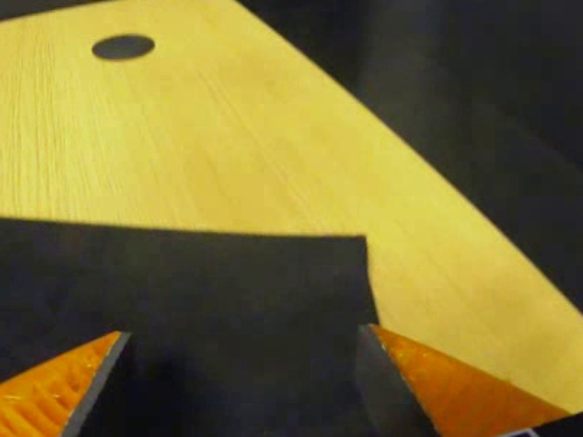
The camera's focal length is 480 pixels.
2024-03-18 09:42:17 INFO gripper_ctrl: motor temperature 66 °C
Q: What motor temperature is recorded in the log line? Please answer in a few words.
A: 66 °C
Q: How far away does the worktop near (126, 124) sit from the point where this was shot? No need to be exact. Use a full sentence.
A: In camera coordinates, the worktop near (126, 124) has a depth of 11 inches.
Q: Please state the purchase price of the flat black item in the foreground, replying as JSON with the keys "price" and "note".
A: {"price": null, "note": "The price cannot be determined from the photo."}
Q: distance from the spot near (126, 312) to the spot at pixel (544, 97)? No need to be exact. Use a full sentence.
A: The real-world distance between the spot near (126, 312) and the spot at pixel (544, 97) is approximately 24 inches.
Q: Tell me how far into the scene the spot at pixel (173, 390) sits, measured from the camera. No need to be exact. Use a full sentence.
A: From the lens, the spot at pixel (173, 390) is about 6 inches away.
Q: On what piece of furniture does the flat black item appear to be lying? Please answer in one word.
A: Table
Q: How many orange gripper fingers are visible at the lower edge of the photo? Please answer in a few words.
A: Two orange fingers.
